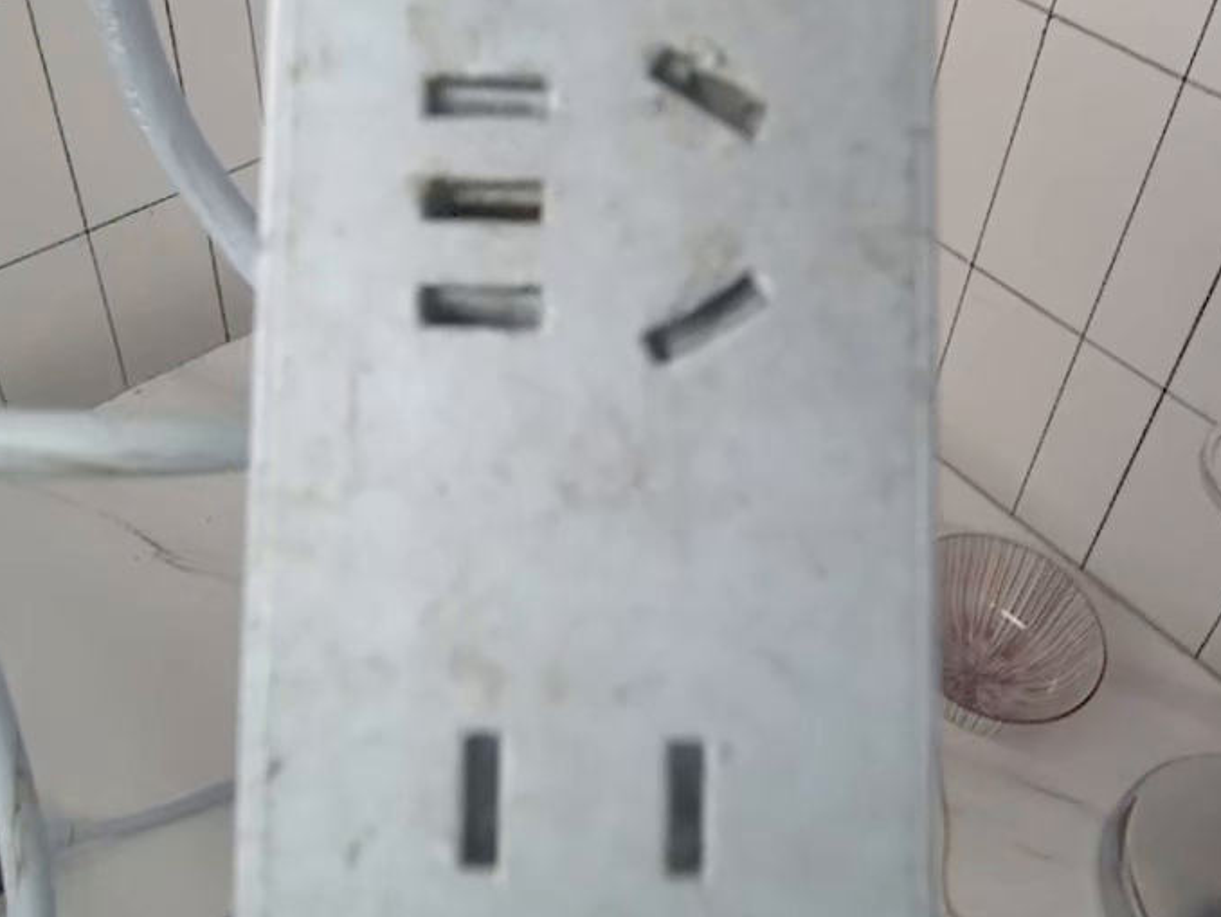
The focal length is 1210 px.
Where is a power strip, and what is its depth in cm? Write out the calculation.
Location: (593, 436)
Opposite edges: (256, 299), (933, 299)
Span in the image = 933 - 256 = 677 px
Physical span: about 4.2 cm
Depth = focal length * physical span / span in the image = 1210 * 4.2 / 677 = 7.5 cm
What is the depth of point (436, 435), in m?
0.075
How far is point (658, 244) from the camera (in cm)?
7.5
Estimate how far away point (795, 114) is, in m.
0.075
